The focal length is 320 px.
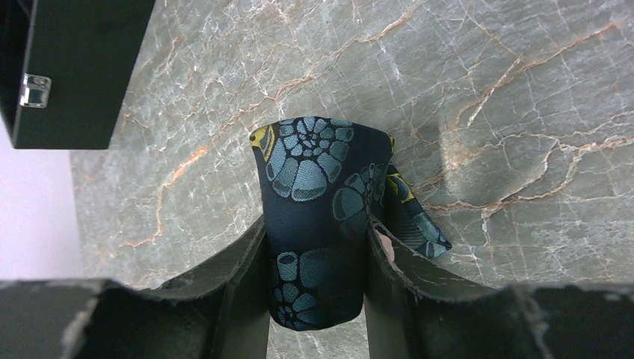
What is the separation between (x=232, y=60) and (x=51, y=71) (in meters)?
0.166

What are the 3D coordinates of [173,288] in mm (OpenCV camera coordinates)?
(-32, 23, 69)

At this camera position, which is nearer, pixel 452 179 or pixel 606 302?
pixel 606 302

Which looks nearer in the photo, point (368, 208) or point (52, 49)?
point (368, 208)

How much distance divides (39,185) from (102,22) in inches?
12.28

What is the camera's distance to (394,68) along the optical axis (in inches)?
6.25

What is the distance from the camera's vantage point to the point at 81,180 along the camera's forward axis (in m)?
0.400

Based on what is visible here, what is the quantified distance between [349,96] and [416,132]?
0.043m

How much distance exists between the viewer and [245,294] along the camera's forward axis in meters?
0.078

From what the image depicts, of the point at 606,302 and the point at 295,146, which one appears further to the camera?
the point at 295,146

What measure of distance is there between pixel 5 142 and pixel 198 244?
36.9cm

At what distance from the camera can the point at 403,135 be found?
0.519 ft

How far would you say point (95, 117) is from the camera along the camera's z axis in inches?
12.45

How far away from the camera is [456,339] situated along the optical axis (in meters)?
0.046

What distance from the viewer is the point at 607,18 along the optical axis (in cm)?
11.3

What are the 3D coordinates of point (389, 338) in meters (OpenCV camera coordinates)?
(0.015, 0.036, 0.074)

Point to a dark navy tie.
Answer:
(321, 172)

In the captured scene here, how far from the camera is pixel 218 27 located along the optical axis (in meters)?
0.232
